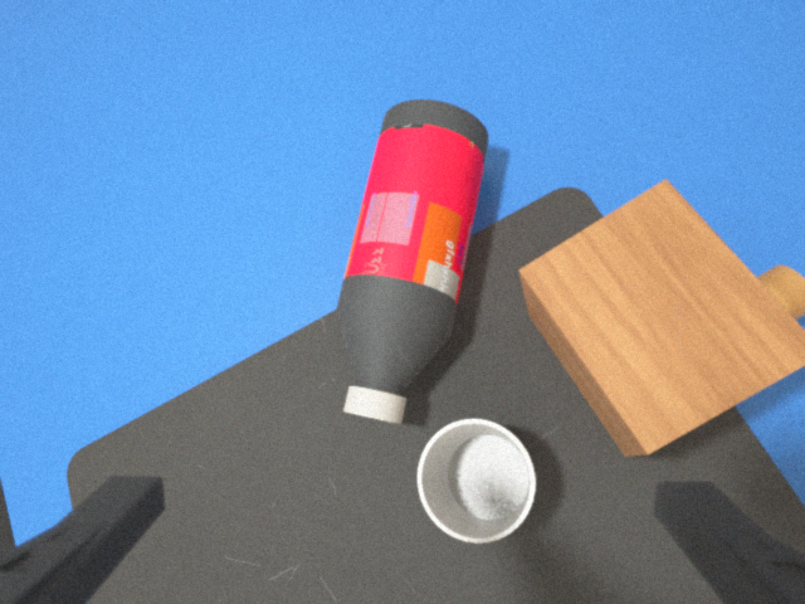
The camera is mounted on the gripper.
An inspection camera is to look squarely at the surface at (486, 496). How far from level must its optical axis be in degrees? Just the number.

90

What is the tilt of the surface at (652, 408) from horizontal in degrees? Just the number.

0

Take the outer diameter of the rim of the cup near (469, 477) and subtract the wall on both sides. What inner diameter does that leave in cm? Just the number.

4.8

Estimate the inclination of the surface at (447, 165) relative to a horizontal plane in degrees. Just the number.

37

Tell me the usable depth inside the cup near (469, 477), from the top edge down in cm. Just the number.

4.4

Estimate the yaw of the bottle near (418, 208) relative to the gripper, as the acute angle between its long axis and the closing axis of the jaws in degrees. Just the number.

78

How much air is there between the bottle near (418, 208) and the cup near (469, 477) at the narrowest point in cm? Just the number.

2.1

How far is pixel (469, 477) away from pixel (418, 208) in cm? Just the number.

14.1

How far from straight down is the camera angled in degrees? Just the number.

23

